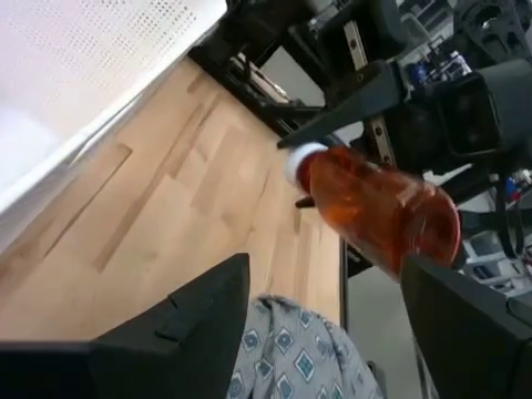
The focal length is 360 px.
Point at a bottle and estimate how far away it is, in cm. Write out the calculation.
Location: (381, 205)
Opposite edges: (348, 241), (399, 171)
Size in pixels = √((399 - 348)² + (241 - 171)²) = 87 px
True size ≈ 3.4 cm
Depth = focal length × true size / size in pixels = 360 × 3.4 / 87 = 14.1 cm
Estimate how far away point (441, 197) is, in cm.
12.1
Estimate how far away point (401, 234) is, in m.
0.120
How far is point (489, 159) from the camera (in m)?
0.210
